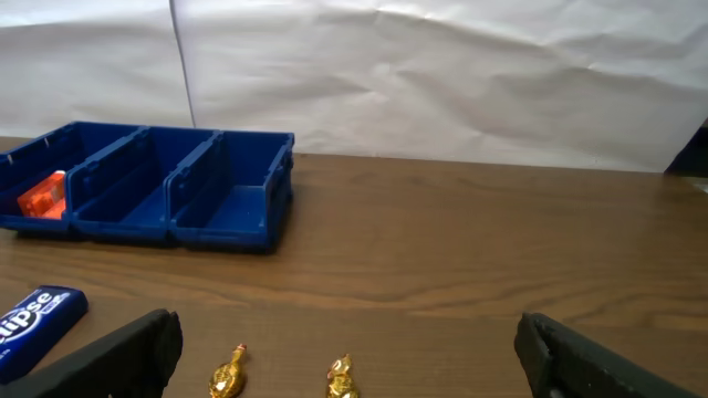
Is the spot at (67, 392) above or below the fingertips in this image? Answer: Below.
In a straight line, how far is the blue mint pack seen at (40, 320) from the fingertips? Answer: 29.0 centimeters.
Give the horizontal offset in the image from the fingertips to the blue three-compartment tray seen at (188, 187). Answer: Left: 17.5 centimeters.
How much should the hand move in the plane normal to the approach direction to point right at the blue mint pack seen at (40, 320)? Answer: Left: 23.3 centimeters; down: 12.9 centimeters.
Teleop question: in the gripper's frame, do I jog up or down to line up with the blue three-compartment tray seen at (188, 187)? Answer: Down.
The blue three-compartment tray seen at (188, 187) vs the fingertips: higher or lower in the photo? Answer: Higher.
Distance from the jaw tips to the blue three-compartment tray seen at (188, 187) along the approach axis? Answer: 26.1 centimeters.
